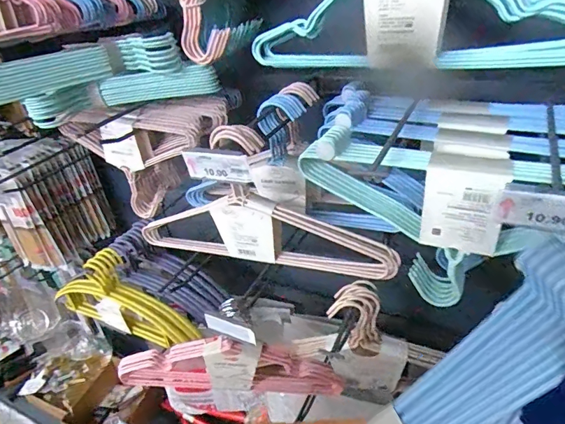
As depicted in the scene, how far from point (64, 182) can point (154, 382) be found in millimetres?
571

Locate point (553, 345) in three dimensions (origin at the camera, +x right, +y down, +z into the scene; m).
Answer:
(0.136, 0.067, 0.214)

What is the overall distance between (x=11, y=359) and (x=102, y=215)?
2.805 feet

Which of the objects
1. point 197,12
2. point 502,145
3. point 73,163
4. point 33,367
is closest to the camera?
point 502,145

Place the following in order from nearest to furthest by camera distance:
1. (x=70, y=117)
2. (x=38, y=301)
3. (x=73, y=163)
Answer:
(x=70, y=117) → (x=73, y=163) → (x=38, y=301)

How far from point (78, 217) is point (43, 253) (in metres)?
0.13

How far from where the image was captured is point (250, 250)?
1.981ft

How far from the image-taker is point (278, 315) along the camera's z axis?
1.04m

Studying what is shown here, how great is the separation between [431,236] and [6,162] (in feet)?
3.16

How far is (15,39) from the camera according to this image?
2.008 feet

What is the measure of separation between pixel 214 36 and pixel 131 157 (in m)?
0.25

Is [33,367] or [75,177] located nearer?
[75,177]

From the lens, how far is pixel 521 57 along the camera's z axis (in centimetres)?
45.4

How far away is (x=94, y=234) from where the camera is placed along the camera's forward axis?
114.0 cm

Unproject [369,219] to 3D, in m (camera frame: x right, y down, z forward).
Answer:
(0.137, 0.012, 0.657)

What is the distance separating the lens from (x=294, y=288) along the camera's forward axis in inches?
40.42

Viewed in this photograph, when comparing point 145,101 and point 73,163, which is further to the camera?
point 73,163

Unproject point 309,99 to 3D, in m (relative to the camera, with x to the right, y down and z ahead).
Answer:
(0.044, -0.188, 0.687)

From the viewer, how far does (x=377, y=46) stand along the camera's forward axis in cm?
52.0

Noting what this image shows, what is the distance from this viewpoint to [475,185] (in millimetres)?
456

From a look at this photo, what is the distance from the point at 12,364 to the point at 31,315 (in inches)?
11.23

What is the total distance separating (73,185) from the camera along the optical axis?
1.03 meters

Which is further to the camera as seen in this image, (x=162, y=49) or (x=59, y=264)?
(x=59, y=264)
